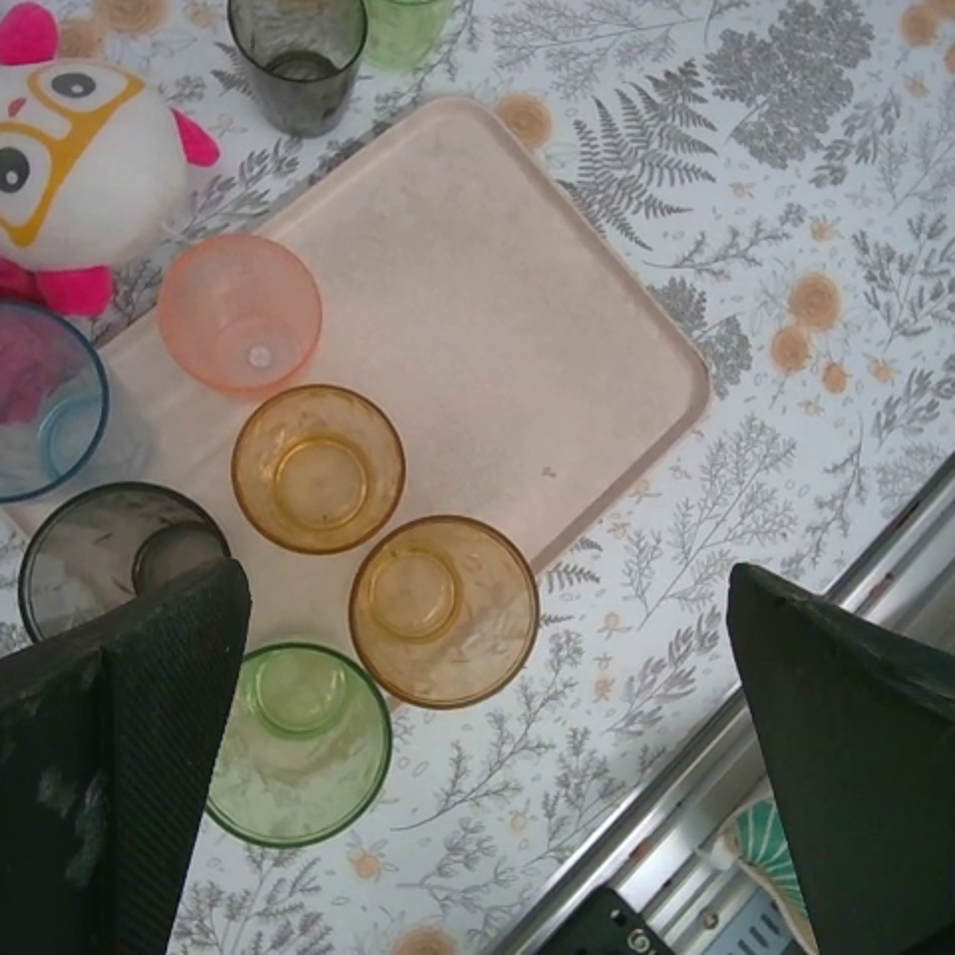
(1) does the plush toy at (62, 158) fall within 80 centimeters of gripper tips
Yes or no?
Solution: yes
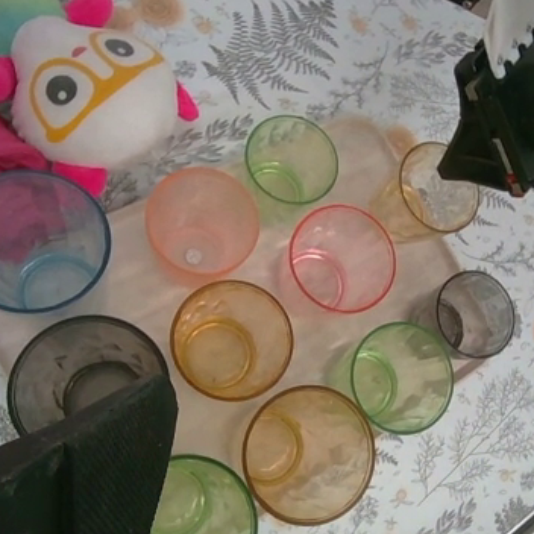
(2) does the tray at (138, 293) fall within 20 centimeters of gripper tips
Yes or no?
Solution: no
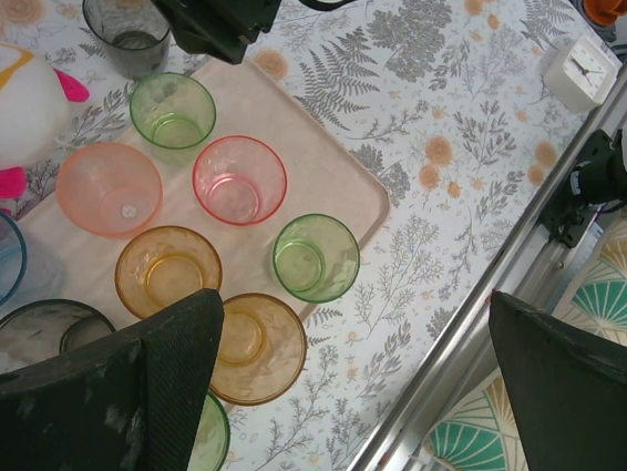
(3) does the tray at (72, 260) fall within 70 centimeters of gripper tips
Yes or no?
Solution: yes
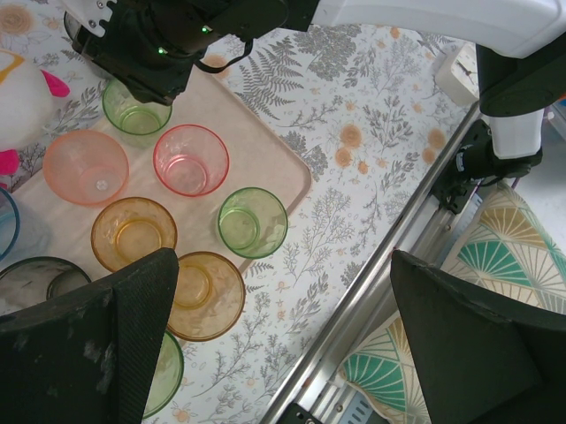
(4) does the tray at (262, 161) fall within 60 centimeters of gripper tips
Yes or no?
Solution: yes
